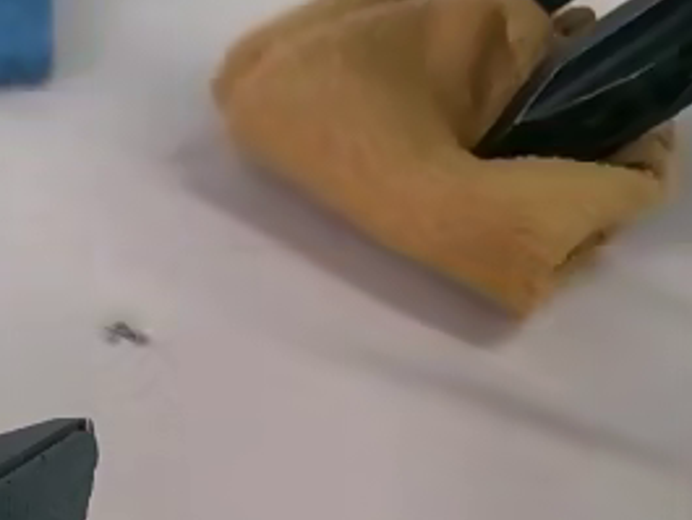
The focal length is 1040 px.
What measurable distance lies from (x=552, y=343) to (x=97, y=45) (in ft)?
0.482

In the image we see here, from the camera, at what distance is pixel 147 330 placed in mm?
191

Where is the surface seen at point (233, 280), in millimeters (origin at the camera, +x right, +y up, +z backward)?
(-22, -5, -206)

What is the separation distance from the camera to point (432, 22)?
0.741 feet

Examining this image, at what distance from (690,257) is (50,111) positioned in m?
0.153

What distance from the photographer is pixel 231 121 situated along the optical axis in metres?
0.229

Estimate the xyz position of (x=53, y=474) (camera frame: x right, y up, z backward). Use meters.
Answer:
(-0.026, -0.019, -0.090)

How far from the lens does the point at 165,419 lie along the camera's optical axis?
0.569ft

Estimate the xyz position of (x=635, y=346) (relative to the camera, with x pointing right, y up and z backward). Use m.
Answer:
(0.059, -0.018, -0.210)

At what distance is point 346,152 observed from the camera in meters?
0.216

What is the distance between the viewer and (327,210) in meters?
0.230

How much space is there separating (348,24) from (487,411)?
88mm

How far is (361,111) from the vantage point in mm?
218

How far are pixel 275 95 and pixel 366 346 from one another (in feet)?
0.195

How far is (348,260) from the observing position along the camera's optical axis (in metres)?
0.217

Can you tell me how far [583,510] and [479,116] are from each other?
9.5 centimetres

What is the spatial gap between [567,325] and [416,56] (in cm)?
6.6

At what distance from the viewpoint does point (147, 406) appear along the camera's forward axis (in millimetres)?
175
